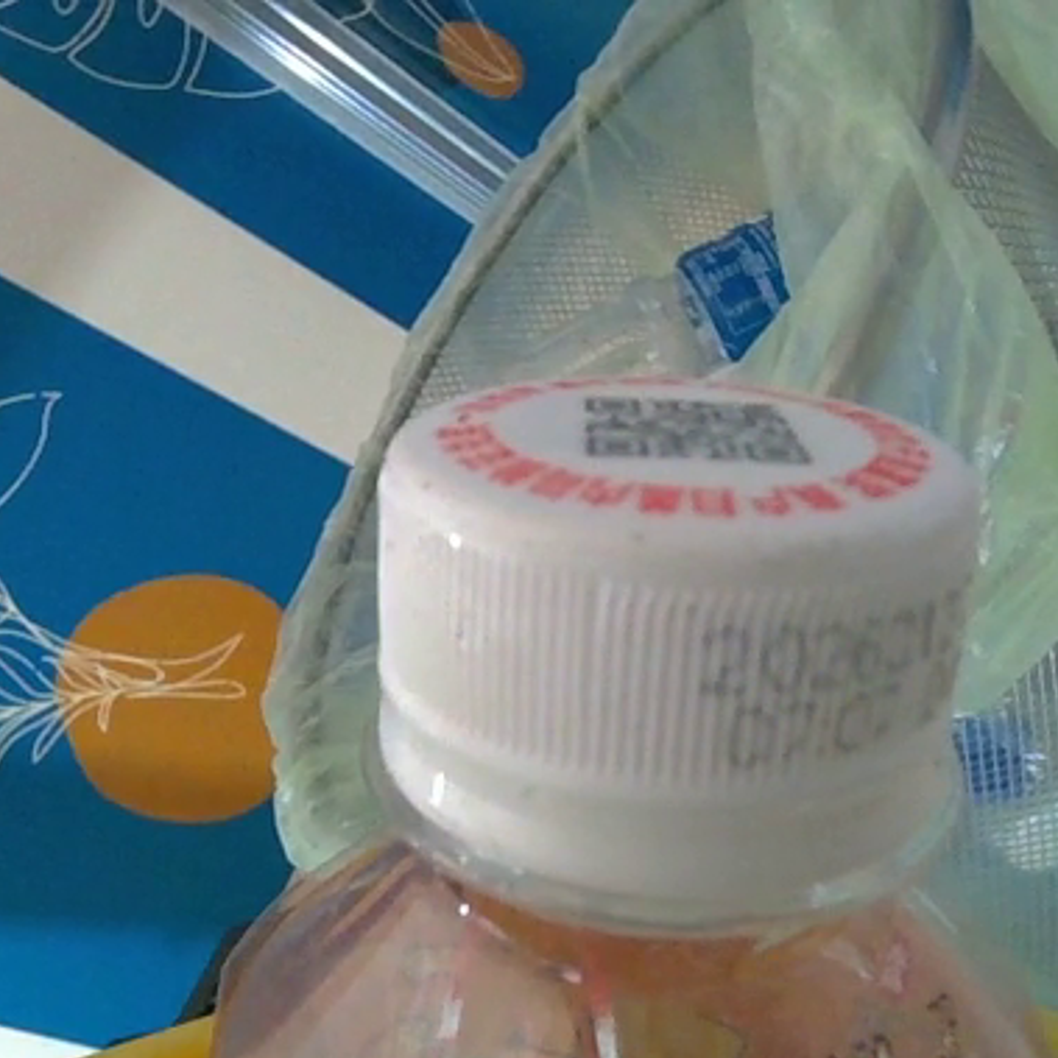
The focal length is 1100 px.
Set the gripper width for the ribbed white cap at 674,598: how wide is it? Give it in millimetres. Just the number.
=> 35
